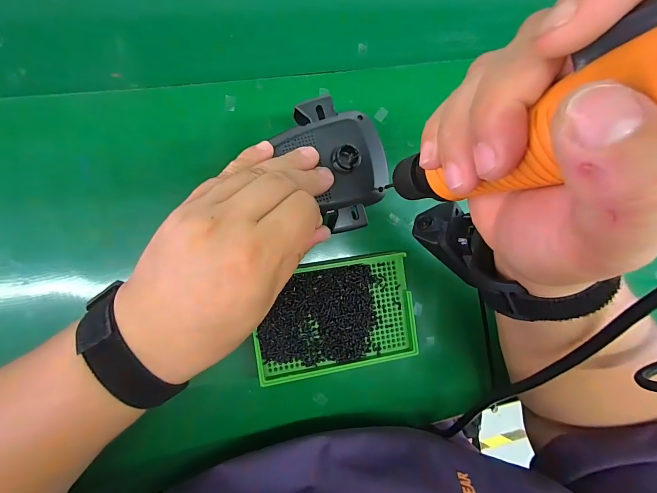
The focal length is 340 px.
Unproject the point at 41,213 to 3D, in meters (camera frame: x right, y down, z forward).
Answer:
(-0.225, -0.026, 0.267)

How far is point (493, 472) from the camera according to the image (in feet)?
0.744

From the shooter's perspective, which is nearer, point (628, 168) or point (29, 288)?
point (628, 168)

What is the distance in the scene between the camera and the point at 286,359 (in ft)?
0.933

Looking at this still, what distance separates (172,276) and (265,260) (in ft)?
0.159

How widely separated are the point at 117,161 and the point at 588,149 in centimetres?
31.1

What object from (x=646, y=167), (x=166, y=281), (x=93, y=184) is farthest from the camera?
(x=93, y=184)

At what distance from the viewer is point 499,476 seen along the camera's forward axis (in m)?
0.224

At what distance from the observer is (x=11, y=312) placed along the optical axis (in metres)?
0.268

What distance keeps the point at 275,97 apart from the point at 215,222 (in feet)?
0.575

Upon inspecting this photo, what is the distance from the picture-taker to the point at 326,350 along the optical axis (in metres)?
0.290

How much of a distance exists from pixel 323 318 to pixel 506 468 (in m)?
0.164

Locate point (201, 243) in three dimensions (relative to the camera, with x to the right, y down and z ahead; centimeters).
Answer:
(-6.3, -0.2, 16.8)

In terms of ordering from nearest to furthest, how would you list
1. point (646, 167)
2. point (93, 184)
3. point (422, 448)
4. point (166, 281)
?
point (646, 167) → point (166, 281) → point (422, 448) → point (93, 184)

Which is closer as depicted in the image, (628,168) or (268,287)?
(628,168)

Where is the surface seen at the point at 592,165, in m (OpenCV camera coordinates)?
(0.066, -0.020, 0.085)

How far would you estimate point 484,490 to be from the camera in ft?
0.694

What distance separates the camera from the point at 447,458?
0.239 metres

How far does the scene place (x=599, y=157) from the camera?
8.3 cm

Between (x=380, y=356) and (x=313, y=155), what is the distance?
0.182 metres

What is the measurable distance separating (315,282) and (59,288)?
0.207 metres

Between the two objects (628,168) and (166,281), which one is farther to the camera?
(166,281)

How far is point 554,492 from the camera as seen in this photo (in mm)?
212
